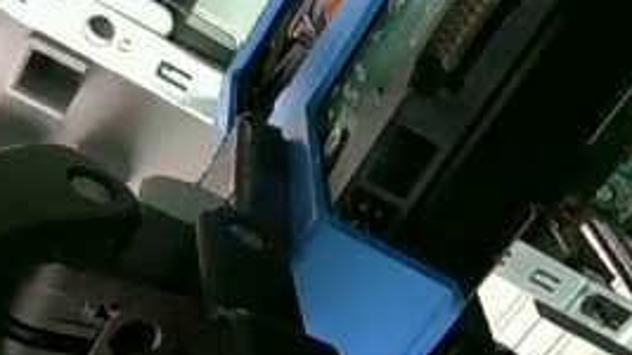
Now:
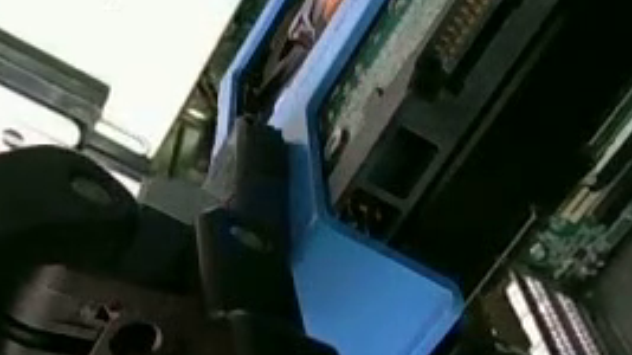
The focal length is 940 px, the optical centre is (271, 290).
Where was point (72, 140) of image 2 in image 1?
[163, 30]
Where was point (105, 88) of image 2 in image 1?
out of view
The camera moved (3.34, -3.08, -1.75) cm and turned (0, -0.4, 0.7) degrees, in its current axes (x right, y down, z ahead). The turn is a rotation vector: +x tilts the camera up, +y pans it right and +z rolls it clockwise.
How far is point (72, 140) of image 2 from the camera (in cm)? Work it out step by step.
In image 1: (163, 30)
Lens distortion: small
With the camera's turn undone = (163, 30) rotated by (0, 0.4, -0.7) degrees = (166, 32)
Shift in y = 32 - 140 = -108 px
Pixels from centre = 32 - 290 = -258 px
Depth = (focal length * move down - pixels from centre * move ahead) / shift = (940 * (-3.08) - (-258) * (-1.75)) / (-108) = (-2895.2 - 451.5) / (-108) = -3346.7 / (-108) = 31.0 cm
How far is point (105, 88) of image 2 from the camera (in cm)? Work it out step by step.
In image 1: out of view, so can't triangulate
Depth by eye ≈ 31.0 cm
